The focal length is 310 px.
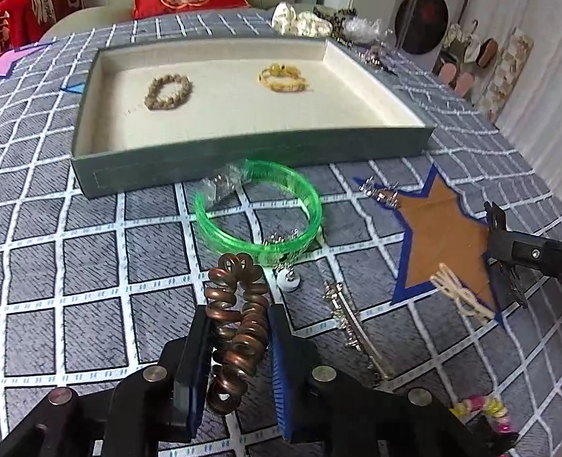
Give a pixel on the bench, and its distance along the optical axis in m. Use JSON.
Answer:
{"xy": [9, 267], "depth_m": 0.135}

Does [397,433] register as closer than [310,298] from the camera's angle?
Yes

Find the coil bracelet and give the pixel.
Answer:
(238,317)

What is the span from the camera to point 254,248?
6.34 inches

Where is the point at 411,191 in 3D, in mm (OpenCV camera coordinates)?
(108, -30, 242)

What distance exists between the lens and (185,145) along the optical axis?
0.176 metres

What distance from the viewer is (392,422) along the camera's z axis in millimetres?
64

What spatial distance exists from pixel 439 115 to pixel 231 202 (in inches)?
12.61

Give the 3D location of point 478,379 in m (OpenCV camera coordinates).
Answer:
(0.126, 0.091, 0.150)

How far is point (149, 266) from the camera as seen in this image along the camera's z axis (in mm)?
158

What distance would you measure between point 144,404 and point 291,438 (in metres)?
0.037

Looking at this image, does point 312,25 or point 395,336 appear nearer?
point 395,336

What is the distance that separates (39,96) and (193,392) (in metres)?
0.356

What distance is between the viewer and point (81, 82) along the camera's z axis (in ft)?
0.898

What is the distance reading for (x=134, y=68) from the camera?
296mm

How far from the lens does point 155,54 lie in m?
0.296

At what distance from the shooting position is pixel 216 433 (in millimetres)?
115

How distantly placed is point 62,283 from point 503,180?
0.425 m

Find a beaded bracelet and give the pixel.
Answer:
(169, 90)

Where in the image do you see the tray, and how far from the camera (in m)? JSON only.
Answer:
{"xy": [246, 145], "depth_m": 0.194}

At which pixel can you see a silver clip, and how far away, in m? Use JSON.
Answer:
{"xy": [349, 328], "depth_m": 0.157}

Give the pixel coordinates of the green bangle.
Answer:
(263, 216)

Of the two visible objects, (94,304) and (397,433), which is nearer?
(397,433)
